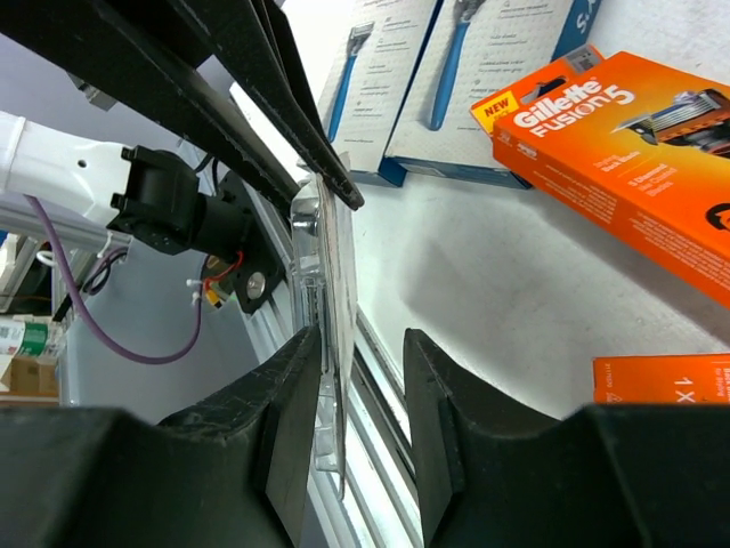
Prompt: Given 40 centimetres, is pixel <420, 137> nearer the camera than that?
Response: Yes

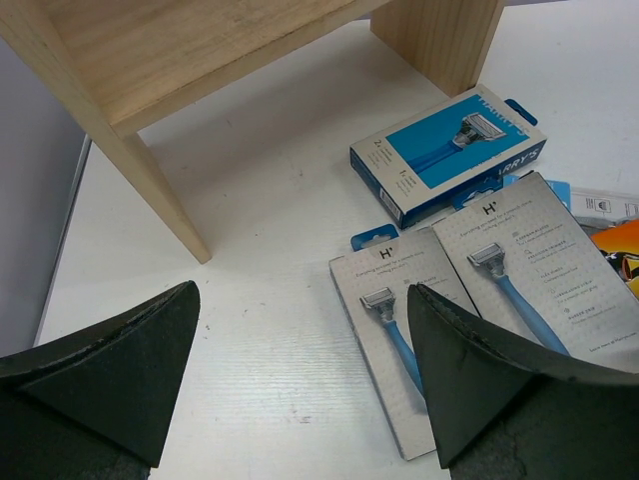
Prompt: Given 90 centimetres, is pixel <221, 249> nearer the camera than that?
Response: Yes

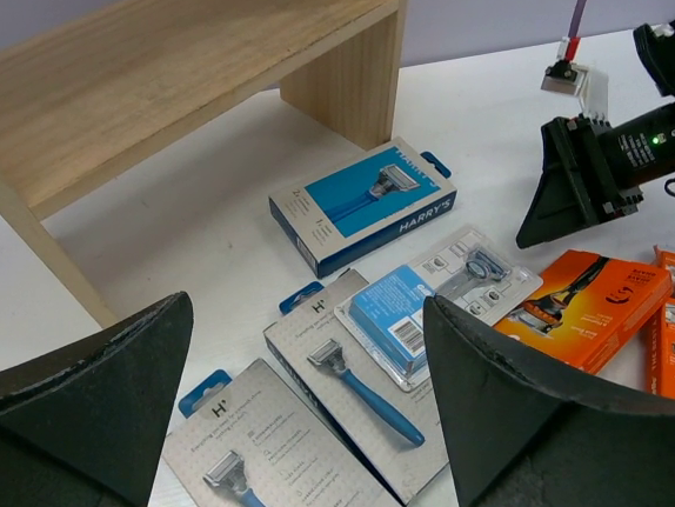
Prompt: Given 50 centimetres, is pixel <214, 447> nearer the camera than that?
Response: Yes

